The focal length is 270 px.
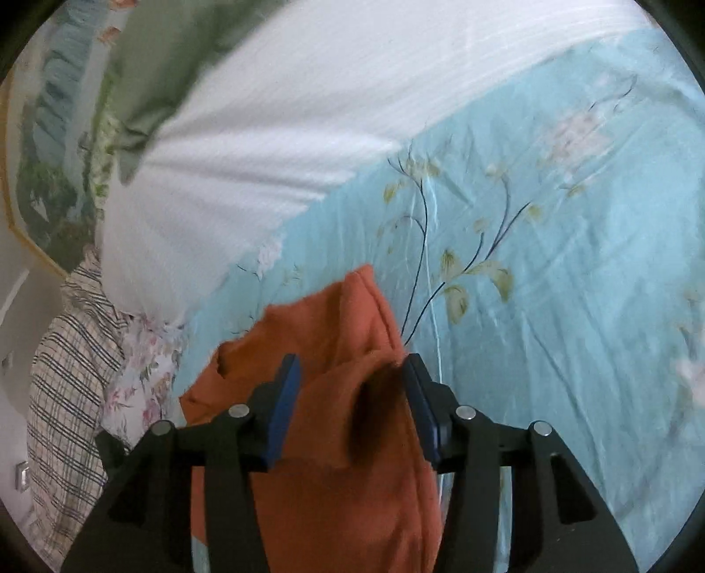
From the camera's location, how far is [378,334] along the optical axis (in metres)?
0.168

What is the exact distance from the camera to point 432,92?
0.239m

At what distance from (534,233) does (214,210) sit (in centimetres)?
41.8

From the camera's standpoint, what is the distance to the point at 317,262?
0.305 m

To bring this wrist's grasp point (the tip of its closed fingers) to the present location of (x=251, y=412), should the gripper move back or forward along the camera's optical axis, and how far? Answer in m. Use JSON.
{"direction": "back", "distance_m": 0.051}

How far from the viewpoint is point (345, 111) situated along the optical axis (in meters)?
0.272

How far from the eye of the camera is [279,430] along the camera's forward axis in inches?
3.17

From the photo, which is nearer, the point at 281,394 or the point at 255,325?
the point at 281,394

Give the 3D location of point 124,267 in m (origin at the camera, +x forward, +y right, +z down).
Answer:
(0.489, -0.547, -0.059)

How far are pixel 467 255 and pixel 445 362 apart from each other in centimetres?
6.7

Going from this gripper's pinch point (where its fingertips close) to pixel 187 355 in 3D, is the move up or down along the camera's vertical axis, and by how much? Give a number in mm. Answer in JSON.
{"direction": "down", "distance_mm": 113}

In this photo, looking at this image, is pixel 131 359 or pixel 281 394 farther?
pixel 131 359

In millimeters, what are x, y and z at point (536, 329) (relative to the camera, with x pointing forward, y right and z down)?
(109, 90, 19)

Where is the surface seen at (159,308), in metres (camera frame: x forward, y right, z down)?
(0.613, -0.523, 0.046)

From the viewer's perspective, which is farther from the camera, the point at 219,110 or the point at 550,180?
the point at 219,110

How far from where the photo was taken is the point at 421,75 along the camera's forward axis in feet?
0.749

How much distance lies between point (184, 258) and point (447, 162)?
48.4cm

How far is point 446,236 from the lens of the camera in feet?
0.580

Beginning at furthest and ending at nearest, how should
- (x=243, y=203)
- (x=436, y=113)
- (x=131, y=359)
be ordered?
1. (x=131, y=359)
2. (x=243, y=203)
3. (x=436, y=113)

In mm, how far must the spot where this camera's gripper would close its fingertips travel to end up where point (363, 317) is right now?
51

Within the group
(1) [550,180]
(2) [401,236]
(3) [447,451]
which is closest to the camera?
(3) [447,451]

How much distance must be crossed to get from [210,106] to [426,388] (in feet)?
1.311

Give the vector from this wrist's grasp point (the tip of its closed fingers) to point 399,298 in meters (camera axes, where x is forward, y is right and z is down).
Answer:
(0.061, 0.034, -0.032)

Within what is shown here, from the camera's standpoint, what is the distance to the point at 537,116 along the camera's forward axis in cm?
14.6

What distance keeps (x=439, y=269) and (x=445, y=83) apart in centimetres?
23.4

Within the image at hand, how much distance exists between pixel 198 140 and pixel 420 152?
0.300 metres

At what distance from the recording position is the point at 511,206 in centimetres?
14.3
